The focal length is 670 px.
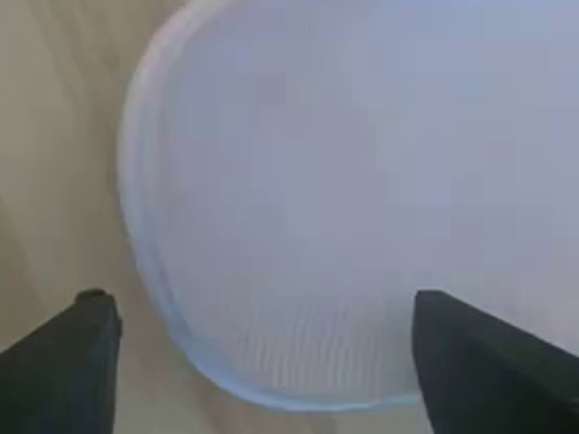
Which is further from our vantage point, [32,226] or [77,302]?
[32,226]

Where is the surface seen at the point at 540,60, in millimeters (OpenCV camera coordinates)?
(47, -29, 131)

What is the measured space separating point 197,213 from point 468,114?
0.054 meters

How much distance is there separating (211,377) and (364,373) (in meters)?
0.029

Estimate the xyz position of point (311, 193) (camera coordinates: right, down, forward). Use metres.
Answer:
(0.004, -0.004, 0.127)

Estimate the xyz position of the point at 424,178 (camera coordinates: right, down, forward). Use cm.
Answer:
(2.5, -0.7, 13.0)

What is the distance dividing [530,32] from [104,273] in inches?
3.72

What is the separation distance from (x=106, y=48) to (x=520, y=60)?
0.080 meters

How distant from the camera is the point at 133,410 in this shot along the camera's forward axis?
0.137m

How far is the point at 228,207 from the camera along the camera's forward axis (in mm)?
123

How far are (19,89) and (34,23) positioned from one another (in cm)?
1.4

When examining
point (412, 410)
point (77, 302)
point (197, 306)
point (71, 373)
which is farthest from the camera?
point (412, 410)

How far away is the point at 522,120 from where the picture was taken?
0.132 m

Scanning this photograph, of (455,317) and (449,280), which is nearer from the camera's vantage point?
(455,317)

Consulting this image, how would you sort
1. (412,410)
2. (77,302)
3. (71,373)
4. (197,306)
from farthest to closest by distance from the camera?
1. (412,410)
2. (197,306)
3. (77,302)
4. (71,373)

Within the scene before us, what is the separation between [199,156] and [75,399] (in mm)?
57

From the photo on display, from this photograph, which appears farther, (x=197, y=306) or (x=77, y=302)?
(x=197, y=306)

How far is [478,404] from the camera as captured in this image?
89mm

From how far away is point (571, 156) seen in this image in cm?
13.4

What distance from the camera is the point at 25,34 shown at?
13.0 centimetres

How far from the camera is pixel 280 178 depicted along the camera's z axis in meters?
0.125

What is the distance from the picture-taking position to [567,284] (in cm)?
13.3

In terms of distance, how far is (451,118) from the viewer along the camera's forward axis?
5.11 inches
